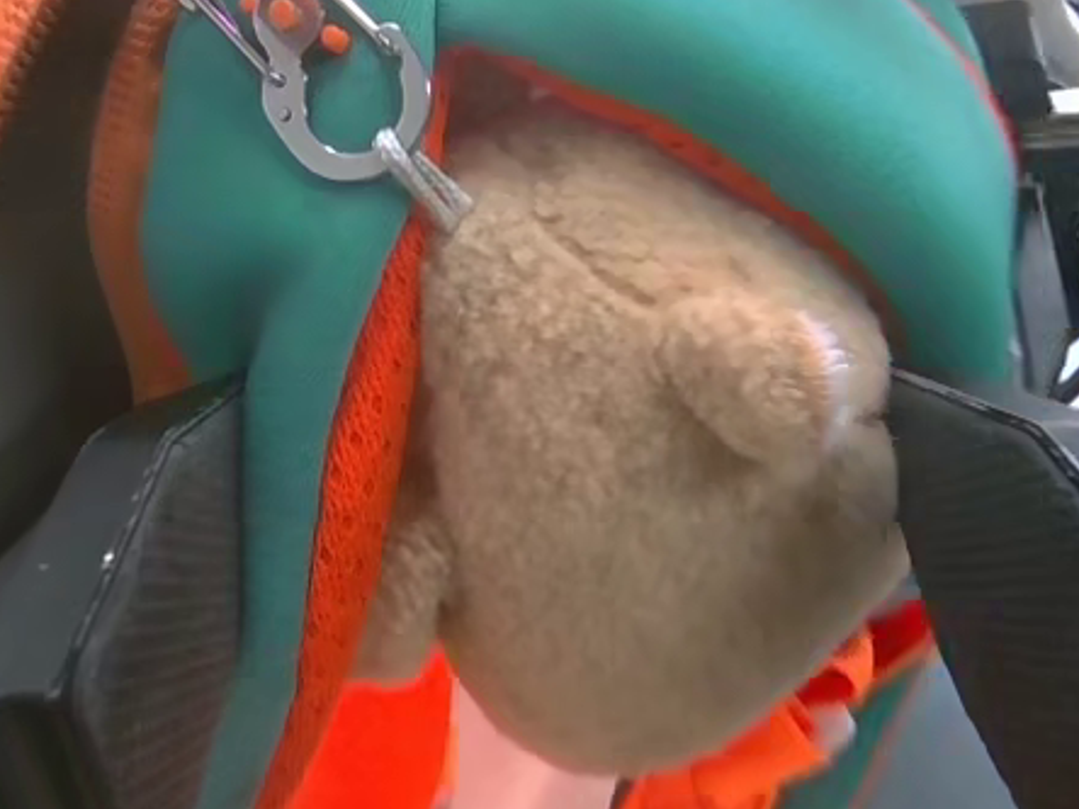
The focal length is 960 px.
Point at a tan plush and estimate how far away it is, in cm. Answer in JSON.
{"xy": [645, 528], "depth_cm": 8.7}
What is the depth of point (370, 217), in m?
0.085
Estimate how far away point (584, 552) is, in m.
0.089
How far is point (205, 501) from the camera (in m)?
0.077
